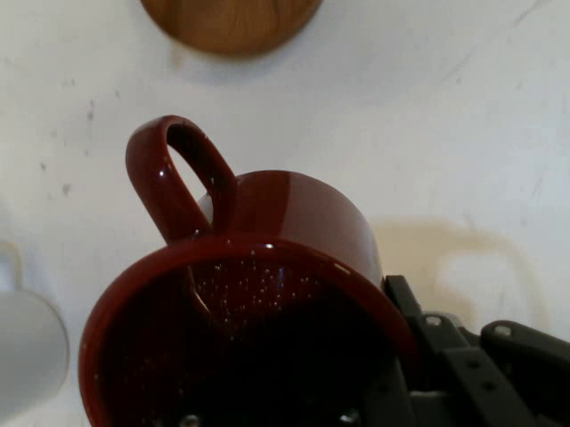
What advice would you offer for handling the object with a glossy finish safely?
Grip it firmly but gently, as its smooth surface may slip and it could break if dropped.
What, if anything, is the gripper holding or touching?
A dark red mug
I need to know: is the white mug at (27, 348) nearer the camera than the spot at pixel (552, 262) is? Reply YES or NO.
NO.
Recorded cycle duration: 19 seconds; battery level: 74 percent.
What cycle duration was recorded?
The recorded cycle duration was 19 seconds.
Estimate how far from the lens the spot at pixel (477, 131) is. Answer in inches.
Roughly 13.7 in from the viewpoint.
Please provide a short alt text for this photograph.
A robotic gripper at the rim of a dark red mug above a white surface, with a white object and a round wooden object nearby.
